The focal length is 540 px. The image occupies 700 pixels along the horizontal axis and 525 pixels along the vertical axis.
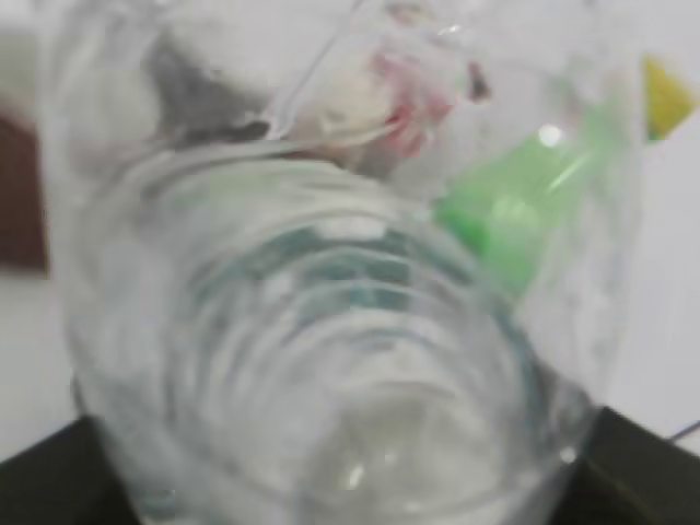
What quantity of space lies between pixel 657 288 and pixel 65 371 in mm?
319

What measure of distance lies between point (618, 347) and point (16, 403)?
0.319m

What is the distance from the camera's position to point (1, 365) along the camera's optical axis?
0.224m

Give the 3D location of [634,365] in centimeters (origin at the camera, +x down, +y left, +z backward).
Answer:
(7.5, -17.3, -33.1)

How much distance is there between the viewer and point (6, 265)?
25.2 centimetres

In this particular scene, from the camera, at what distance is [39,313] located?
0.249 metres

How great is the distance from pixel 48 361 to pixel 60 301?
0.105 ft

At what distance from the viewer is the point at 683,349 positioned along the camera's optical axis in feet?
1.031

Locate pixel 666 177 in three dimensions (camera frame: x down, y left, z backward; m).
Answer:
(-0.038, -0.186, -0.321)

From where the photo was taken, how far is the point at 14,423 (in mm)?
212

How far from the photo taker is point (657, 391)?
0.324m

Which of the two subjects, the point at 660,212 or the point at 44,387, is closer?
the point at 44,387

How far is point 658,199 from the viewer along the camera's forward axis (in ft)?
1.052

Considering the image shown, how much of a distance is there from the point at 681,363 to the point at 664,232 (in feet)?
0.253

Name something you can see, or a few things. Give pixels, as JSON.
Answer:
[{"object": "cestbon", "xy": [329, 307]}]

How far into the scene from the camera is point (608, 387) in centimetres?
33.5

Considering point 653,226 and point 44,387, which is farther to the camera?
point 653,226
